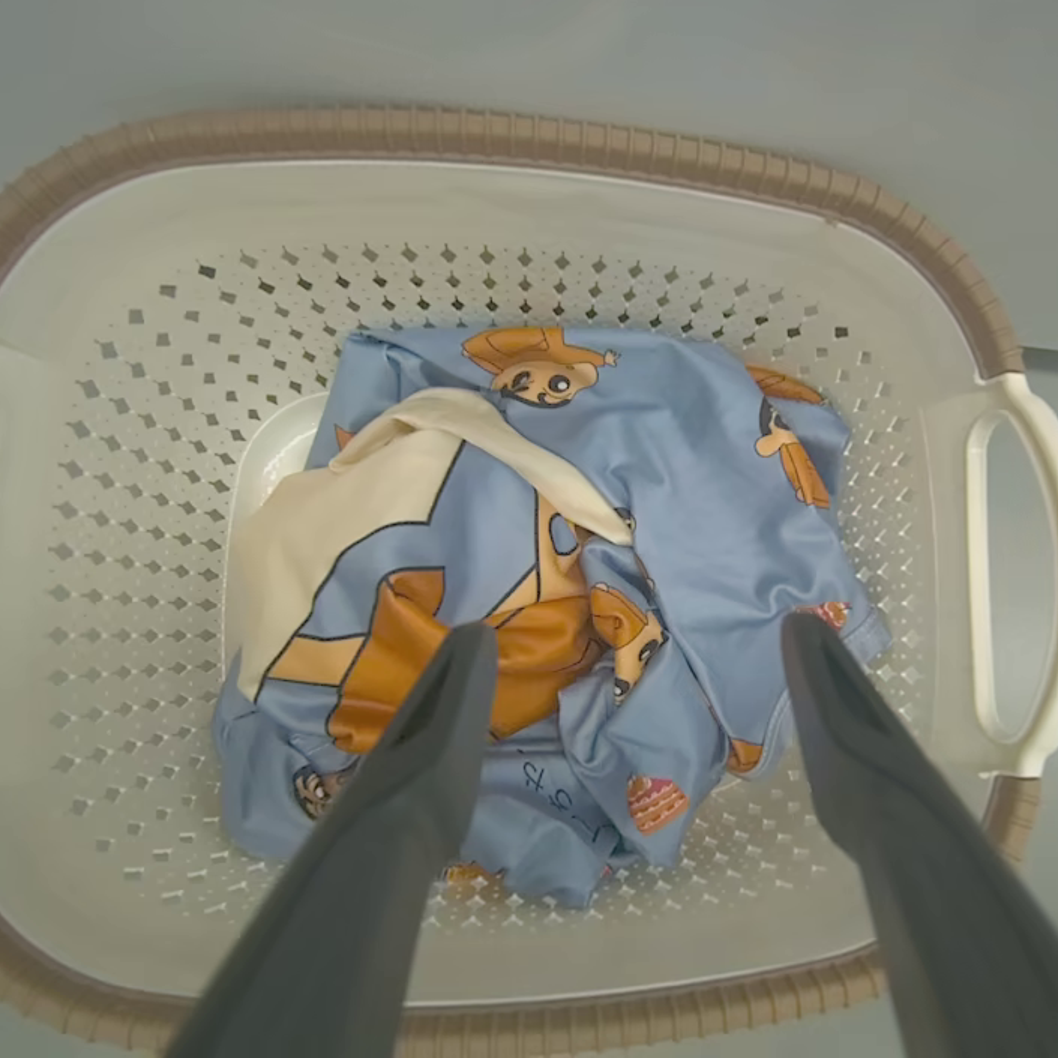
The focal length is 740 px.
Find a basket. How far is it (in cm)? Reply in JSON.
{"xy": [473, 137], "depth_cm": 18.9}
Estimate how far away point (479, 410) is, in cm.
26.1
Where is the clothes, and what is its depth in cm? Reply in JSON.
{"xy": [698, 486], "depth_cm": 26.3}
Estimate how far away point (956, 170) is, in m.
0.209
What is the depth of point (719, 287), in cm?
24.5
